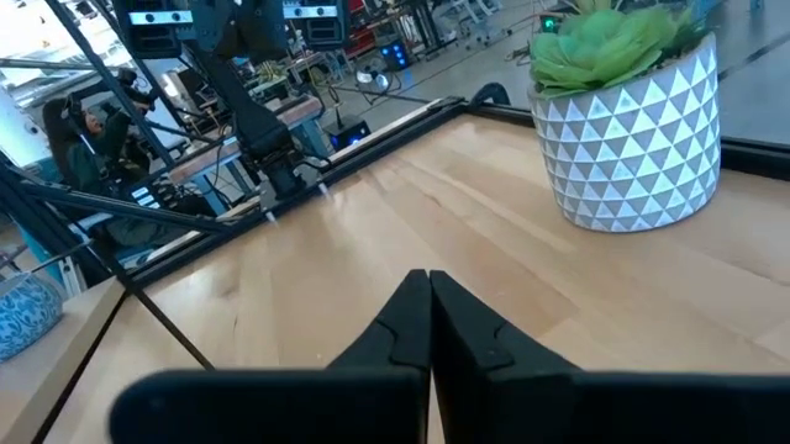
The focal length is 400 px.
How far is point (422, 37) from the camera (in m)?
4.45
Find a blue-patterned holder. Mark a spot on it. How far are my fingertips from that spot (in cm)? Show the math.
Where the fingertips would meet: at (432, 288), depth: about 10.9 cm
Blue-patterned holder: at (31, 301), depth: about 26.1 cm
Forward = object depth - fingertip depth = 26.1 - 10.9 = 15.2 cm
Right of the fingertips: about -24.8 cm
Down from the fingertips: about 3.5 cm
Total distance = sqrt(forward^2 + right^2 + down^2) = sqrt(15.2^2 + (-24.8)^2 + 3.5^2) = 29.3 cm
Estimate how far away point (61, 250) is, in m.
0.64
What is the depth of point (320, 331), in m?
0.40
